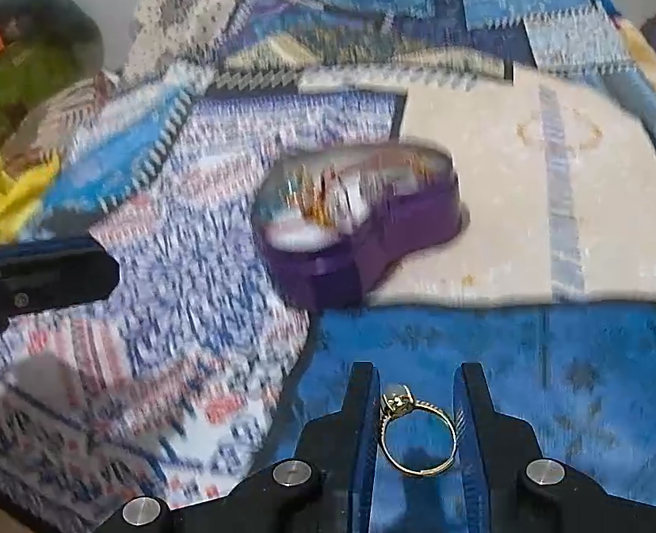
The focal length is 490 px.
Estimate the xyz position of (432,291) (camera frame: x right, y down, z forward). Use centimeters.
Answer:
(4.3, 1.0, 19.9)

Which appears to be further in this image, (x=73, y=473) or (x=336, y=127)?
(x=336, y=127)

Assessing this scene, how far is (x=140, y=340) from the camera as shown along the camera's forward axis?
0.719 feet

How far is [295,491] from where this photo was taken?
0.075 m

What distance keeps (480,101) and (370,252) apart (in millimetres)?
175

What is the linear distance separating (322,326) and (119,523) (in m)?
0.141

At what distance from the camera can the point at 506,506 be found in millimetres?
70

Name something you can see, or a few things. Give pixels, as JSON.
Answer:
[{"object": "stone", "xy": [396, 400]}]

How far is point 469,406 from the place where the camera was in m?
0.098

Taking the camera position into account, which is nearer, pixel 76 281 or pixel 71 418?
pixel 76 281

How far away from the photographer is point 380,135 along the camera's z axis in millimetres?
317

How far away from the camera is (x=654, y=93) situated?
0.399m

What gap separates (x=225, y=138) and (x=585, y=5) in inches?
21.57

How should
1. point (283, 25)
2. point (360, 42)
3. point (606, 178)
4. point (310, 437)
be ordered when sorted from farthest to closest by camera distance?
point (283, 25)
point (360, 42)
point (606, 178)
point (310, 437)

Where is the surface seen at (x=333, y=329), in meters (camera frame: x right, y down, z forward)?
(0.002, 0.025, 0.199)

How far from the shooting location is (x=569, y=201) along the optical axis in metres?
0.217

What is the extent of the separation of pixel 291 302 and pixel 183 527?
14.7cm

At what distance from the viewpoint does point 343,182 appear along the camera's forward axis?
24.4 centimetres
